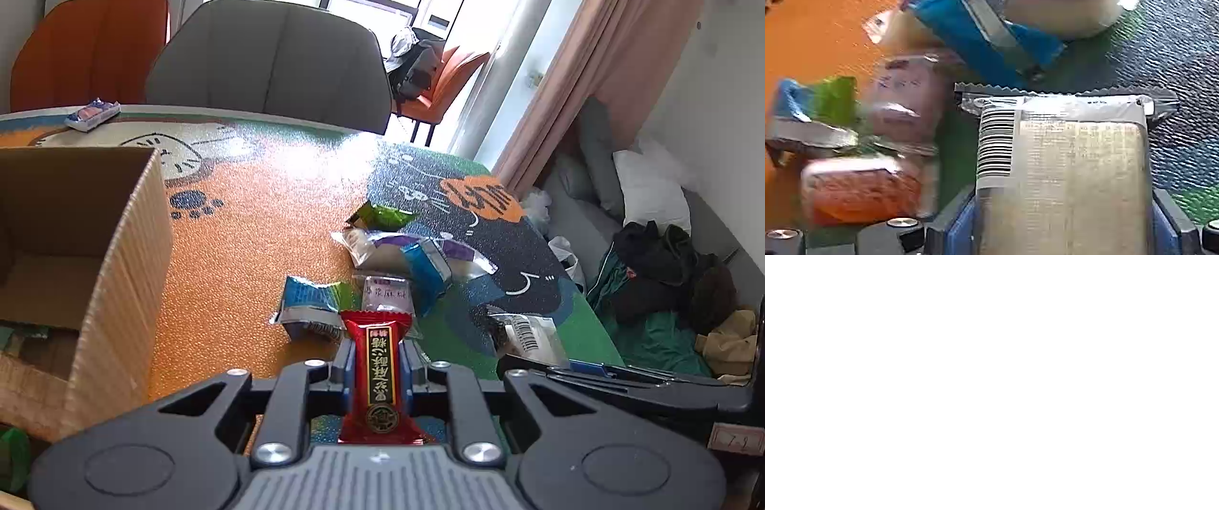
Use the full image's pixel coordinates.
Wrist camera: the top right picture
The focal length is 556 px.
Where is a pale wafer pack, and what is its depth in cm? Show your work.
Location: (1062, 193)
Opposite edges: (978, 194), (1151, 194)
Size in pixels = 1151 − 978 = 173 px
Actual size ≈ 4.1 cm
Distance from the camera = focal length × actual size ÷ size in pixels = 556 × 4.1 ÷ 173 = 13.2 cm
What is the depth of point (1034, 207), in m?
0.125
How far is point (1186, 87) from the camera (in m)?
0.247
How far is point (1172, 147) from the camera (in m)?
0.225
